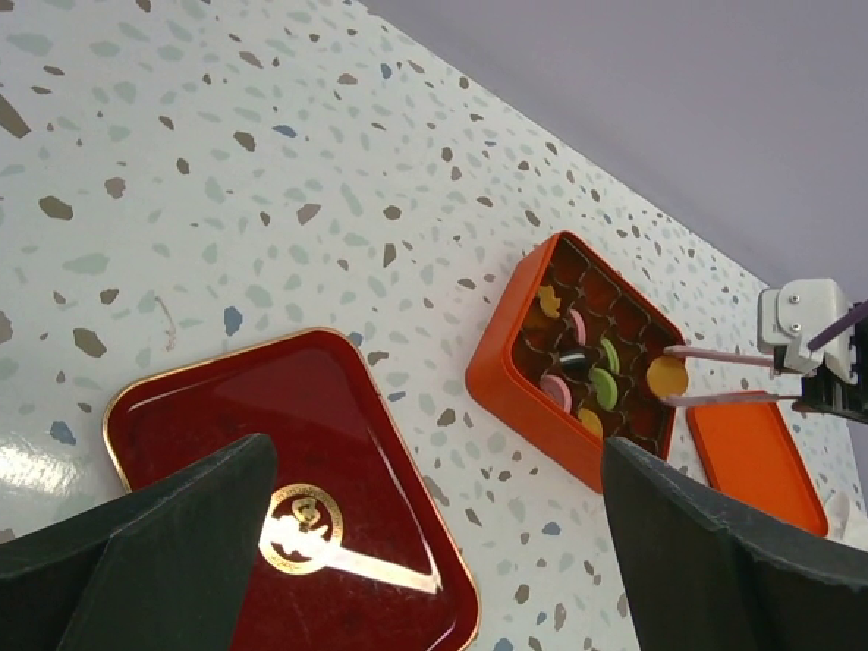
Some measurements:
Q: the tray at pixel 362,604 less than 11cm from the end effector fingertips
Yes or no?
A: no
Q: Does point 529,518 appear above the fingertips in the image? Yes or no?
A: no
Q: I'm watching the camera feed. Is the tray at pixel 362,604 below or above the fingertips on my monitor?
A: below
